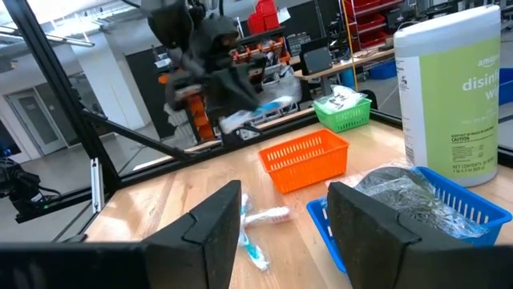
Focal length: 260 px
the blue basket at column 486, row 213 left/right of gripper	Right.
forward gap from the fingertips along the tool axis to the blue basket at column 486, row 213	9.9 cm.
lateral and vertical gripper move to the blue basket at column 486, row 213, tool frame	Right 19.5 cm; down 8.2 cm.
